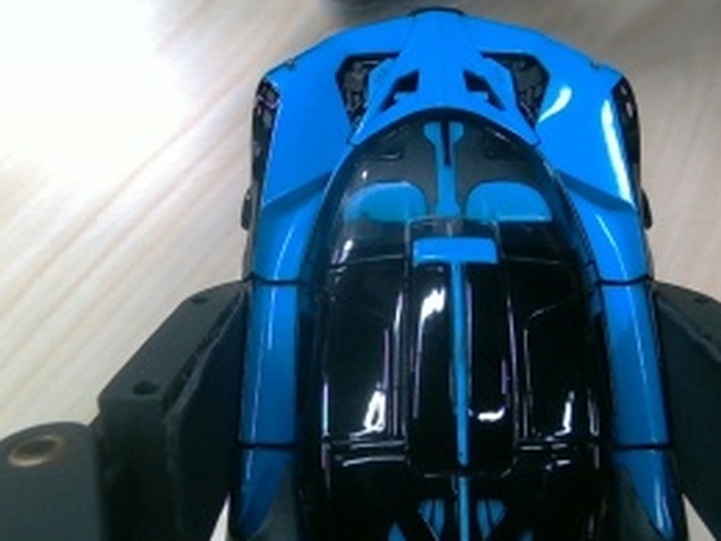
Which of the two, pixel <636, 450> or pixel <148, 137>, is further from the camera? Pixel <148, 137>.
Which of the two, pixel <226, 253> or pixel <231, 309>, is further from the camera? Pixel <226, 253>.
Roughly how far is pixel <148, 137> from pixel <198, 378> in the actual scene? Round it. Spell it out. Seventeen centimetres.
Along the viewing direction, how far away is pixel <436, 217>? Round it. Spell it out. Nine centimetres.
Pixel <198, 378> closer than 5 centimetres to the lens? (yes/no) No.
